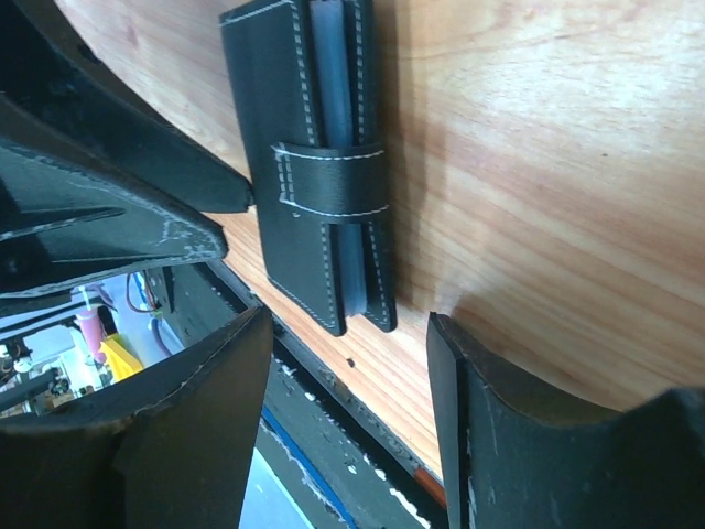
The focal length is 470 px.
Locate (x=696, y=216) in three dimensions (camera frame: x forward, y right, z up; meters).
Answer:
(0.084, 0.064, 0.009)

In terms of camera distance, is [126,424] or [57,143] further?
[57,143]

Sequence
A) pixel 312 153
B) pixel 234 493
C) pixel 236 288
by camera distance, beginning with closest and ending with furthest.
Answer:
pixel 234 493, pixel 312 153, pixel 236 288

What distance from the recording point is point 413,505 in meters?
0.208

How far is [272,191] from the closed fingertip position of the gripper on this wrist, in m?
0.053

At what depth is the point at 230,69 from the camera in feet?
0.547

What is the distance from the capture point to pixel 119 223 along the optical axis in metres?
0.162

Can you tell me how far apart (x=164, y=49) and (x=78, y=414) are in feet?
0.819

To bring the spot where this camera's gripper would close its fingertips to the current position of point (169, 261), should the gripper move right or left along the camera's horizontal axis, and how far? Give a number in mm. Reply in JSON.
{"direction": "left", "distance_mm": 64}

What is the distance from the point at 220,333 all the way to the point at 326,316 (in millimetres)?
43

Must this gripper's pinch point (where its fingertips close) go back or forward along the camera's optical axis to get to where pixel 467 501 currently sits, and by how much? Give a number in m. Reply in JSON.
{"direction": "back", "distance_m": 0.056}

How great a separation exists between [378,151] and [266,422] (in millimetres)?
241

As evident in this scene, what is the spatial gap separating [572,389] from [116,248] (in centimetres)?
15.4

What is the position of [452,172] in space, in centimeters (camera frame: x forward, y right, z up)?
(12.8, 2.7, 2.5)

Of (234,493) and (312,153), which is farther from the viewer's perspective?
(312,153)

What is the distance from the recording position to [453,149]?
4.91 inches

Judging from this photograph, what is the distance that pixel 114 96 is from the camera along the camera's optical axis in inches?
6.92

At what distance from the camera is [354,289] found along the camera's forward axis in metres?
0.152

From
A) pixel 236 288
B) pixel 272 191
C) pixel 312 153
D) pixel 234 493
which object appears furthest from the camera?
pixel 236 288

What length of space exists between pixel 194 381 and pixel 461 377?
52mm

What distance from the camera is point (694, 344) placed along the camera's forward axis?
0.301 feet

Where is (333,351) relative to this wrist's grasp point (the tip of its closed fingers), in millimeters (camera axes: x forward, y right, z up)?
(68, -7, -22)

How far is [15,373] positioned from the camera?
124.9cm

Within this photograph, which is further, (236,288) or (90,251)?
(236,288)

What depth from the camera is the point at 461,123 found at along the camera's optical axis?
0.120 meters

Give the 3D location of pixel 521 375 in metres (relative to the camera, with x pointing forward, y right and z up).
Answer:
(0.091, 0.033, -0.022)

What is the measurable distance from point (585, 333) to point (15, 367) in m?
1.479
